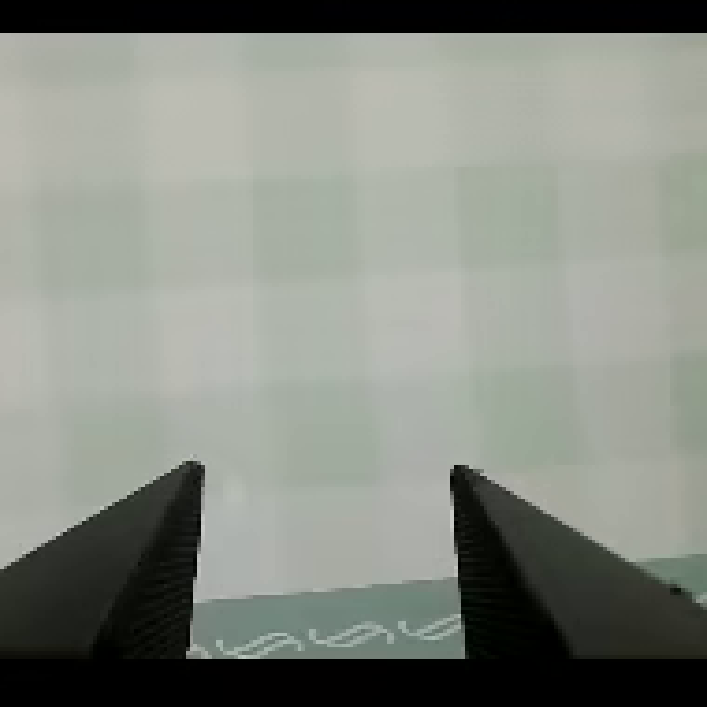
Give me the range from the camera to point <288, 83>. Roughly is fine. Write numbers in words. thirty-three centimetres
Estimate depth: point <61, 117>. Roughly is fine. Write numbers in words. thirty-three centimetres
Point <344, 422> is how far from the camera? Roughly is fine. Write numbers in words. thirty-four centimetres
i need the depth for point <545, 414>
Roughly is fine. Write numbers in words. thirty-four centimetres
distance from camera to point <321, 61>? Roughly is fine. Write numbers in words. thirty-three centimetres
